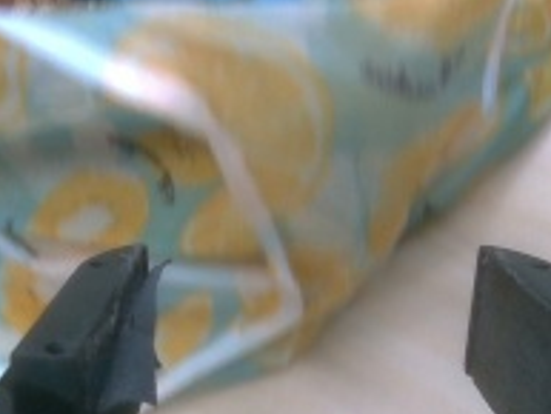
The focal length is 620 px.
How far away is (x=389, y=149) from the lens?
16.4cm

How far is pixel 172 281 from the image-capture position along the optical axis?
18.9 centimetres

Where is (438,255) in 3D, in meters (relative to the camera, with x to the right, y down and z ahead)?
(0.054, 0.016, 0.208)

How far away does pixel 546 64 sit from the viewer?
0.24 m

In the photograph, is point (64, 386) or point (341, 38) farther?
point (341, 38)

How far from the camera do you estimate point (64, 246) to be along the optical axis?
0.648 feet

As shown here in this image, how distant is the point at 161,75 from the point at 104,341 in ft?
0.29

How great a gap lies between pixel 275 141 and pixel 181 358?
0.07m

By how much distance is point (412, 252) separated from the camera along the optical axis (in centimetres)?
21.0

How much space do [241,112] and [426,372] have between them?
0.10 meters

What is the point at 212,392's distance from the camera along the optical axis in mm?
186

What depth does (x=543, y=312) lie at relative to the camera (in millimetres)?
82

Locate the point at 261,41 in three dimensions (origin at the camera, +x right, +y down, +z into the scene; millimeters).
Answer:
(-3, -39, 149)

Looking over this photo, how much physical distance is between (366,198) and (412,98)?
0.093 ft

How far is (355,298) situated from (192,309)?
5.3 cm

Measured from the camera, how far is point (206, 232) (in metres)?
0.18

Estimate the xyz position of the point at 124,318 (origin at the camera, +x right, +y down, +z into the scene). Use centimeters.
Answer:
(-2.1, 1.5, 8.4)

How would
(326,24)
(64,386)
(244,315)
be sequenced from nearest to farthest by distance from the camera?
(64,386)
(326,24)
(244,315)

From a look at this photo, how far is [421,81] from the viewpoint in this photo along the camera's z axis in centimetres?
15.9

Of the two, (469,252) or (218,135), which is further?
(469,252)

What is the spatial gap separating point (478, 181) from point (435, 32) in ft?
0.27

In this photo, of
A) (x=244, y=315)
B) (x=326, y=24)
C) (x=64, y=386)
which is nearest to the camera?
(x=64, y=386)

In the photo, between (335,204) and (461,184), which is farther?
(461,184)
